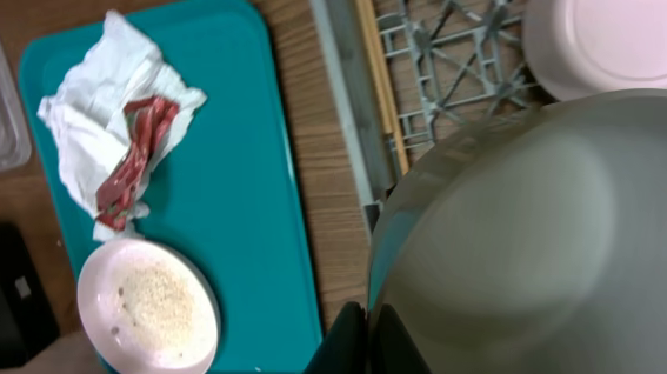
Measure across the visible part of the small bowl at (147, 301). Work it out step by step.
Actual size ≈ 18.5 cm
Edge pixels: (90, 254), (206, 370)
Apparent size = √((206 − 90)² + (370 − 254)²) = 164 px
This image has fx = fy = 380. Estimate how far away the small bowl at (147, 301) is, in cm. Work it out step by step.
Depth = focal length × actual size ÷ apparent size = 380 × 18.5 ÷ 164 = 42.9 cm
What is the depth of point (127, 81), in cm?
38.2
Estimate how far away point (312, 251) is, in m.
0.39
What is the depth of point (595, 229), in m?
0.13
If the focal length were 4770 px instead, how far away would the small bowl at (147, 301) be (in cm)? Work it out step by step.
Depth = focal length × actual size ÷ apparent size = 4770 × 18.5 ÷ 164 = 538.1 cm
